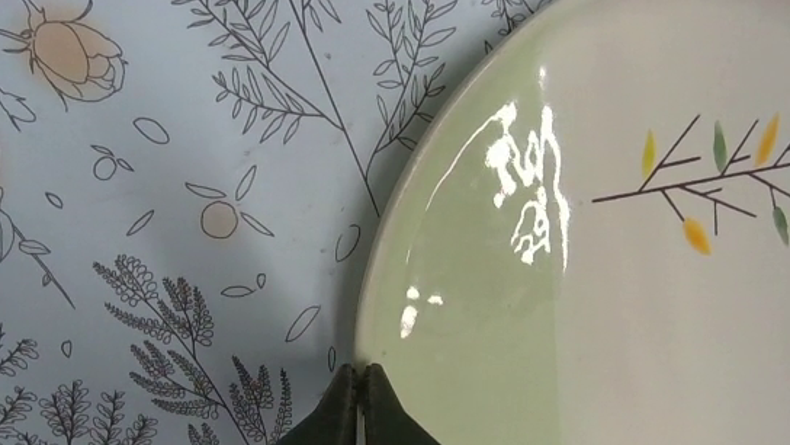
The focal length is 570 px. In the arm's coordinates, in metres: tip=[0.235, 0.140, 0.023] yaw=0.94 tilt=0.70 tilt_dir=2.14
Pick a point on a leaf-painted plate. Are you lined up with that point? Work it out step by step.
Leaf-painted plate: pixel (596, 300)
Going straight down, the gripper lands at: (348, 360)
Error right in the image ≈ 0.075 m
Error up in the image ≈ 0.015 m
Image right, in the arm's axes = (cos(yaw), sin(yaw)) = (cos(0.94), sin(0.94)) = (0.590, 0.808)
Image up, in the arm's axes = (-sin(yaw), cos(yaw)) = (-0.808, 0.590)
Move = error right × image right + error up × image up = 0.075 × (0.590, 0.808) + 0.015 × (-0.808, 0.590) = (0.032, 0.069) m
New position = tip + move = (0.235, 0.140) + (0.032, 0.069) = (0.267, 0.209) m
Length of the move = √(0.032² + 0.069²) = 0.076 m
Lined up (within 0.02 m)? 0.076 ≥ 0.02, so no
